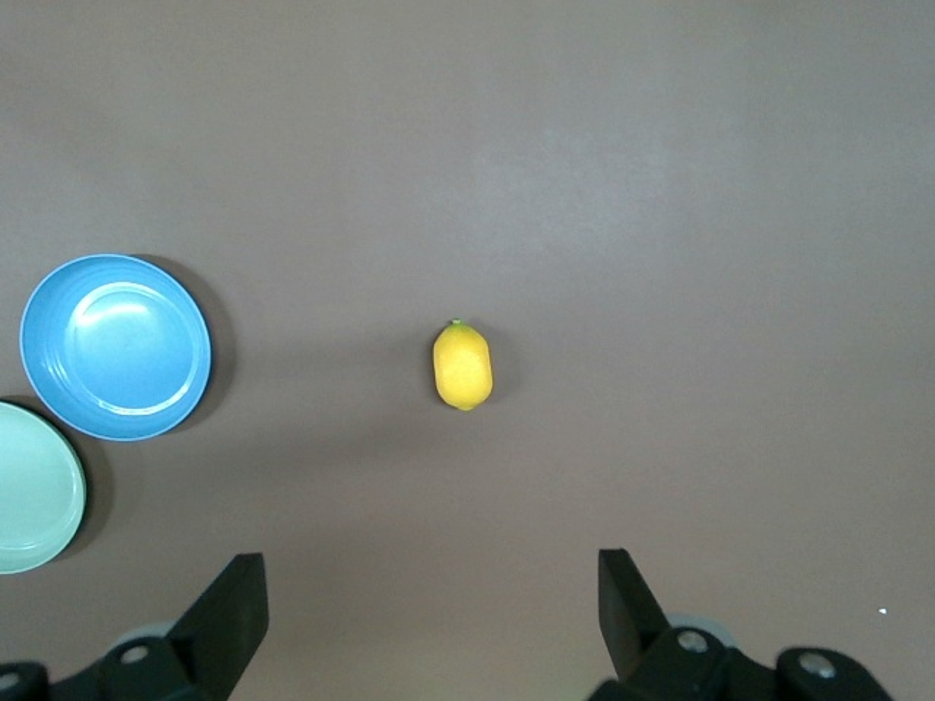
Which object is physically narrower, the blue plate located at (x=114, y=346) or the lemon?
The lemon
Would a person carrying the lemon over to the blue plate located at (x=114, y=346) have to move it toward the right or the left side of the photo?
Left
